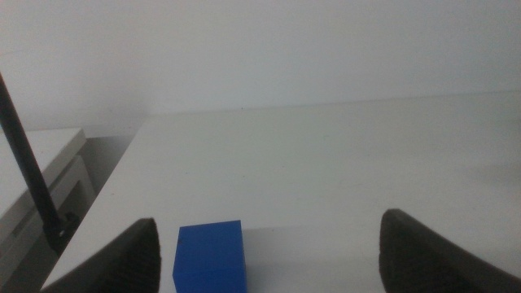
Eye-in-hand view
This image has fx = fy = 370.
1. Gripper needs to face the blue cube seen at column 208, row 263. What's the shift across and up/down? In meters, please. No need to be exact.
left by 0.04 metres; down by 0.11 metres
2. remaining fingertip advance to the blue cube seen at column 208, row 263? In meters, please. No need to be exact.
0.12 metres
